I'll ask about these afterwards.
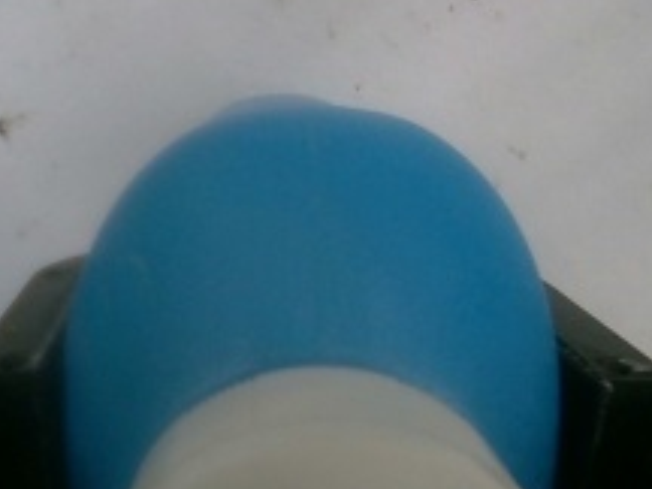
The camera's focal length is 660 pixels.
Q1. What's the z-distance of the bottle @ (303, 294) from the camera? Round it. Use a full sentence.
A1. The bottle @ (303, 294) lies at roughly 7 cm from the camera.

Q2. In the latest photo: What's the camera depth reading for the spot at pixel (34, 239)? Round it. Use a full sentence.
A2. The spot at pixel (34, 239) sits 25 cm from the camera.

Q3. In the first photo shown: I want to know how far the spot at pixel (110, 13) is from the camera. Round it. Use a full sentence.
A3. The distance between the camera and the spot at pixel (110, 13) comes out to 24 cm.

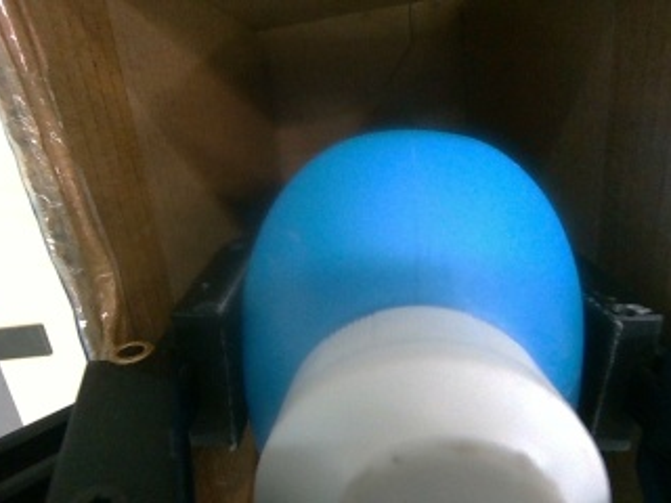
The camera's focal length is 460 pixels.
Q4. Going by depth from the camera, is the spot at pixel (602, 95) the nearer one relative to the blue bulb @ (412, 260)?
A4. no

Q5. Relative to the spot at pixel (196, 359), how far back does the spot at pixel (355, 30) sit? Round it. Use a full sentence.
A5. The front-to-back separation from the spot at pixel (196, 359) back to the spot at pixel (355, 30) is 13 cm.

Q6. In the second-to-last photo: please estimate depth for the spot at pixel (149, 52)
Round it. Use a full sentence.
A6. The scene depth at the spot at pixel (149, 52) is 25 cm.

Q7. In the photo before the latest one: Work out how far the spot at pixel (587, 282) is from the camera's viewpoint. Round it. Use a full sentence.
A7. The spot at pixel (587, 282) has a depth from the camera of 29 cm.

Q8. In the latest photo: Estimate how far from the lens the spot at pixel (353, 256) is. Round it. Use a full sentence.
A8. In camera coordinates, the spot at pixel (353, 256) has a depth of 7 cm.

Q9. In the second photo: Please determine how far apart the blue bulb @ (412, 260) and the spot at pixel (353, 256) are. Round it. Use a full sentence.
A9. The Euclidean distance from the blue bulb @ (412, 260) to the spot at pixel (353, 256) measures 1 cm.

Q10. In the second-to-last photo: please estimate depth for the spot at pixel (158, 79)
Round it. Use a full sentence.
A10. The spot at pixel (158, 79) sits 25 cm from the camera.

